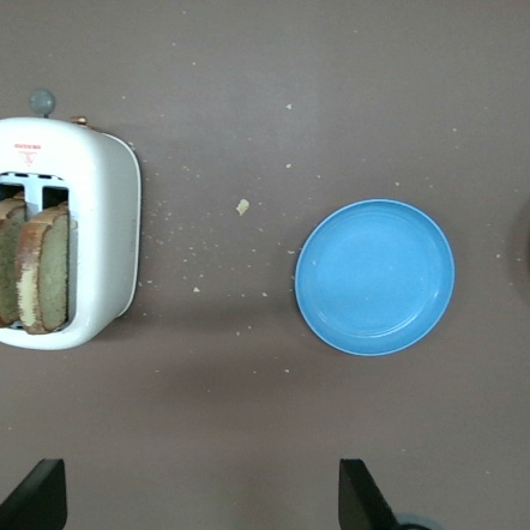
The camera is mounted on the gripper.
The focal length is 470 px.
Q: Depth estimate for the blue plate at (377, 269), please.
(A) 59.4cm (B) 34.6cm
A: (A)
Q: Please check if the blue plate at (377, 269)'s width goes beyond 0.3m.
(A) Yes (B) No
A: (B)
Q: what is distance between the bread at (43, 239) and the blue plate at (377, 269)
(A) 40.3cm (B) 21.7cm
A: (A)
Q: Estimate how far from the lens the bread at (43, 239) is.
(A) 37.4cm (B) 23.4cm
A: (A)
